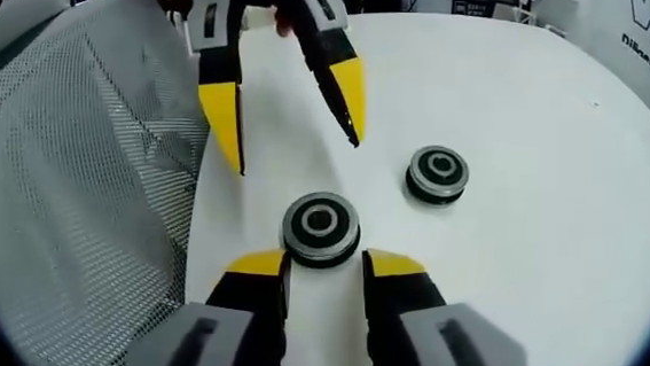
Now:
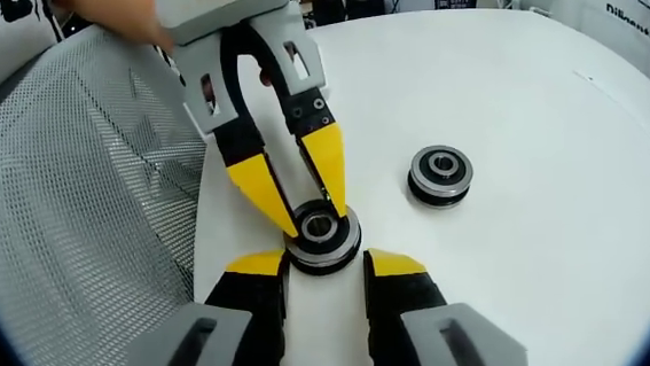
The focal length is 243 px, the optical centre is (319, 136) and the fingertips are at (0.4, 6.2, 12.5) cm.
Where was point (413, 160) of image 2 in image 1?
[412, 157]
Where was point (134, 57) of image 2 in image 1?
[147, 24]
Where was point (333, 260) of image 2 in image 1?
[332, 254]
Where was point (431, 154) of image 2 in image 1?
[430, 154]
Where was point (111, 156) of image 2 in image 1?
[113, 122]
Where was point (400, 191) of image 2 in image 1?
[398, 186]
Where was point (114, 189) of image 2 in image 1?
[113, 156]
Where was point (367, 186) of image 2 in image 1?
[366, 179]
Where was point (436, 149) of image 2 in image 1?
[435, 150]
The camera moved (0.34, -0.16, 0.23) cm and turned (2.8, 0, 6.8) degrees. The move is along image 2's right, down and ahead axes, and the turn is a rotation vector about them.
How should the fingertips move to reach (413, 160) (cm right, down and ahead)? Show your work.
Match in image 1: (412, 157)
Lens distortion: small
With the camera's turn undone = (412, 157) rotated by (-2.8, 0, -6.8) degrees = (415, 158)
Shift in x = 415 - 413 = 2 px, too small to triangulate
Estimated depth ≈ 14.9 cm
Right of the camera ≈ 6.1 cm
Down from the camera ≈ 1.5 cm
From the fingertips = (right, down, depth) - fingertips = (6.1, 1.5, 14.9) - (0.4, 6.2, 12.5) = (5.7, -4.7, 2.4) cm
Between the fingers? no
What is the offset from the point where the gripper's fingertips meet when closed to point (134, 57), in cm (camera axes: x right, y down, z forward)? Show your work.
Match in image 1: (147, 24)
Lens distortion: too large to triangulate
Estimated depth ≈ 20.2 cm
Right of the camera ≈ -20.6 cm
Down from the camera ≈ -8.8 cm
From the fingertips = (right, down, depth) - fingertips = (-20.6, -8.8, 20.2) - (0.4, 6.2, 12.5) = (-21.0, -15.0, 7.7) cm
Between the fingers? no
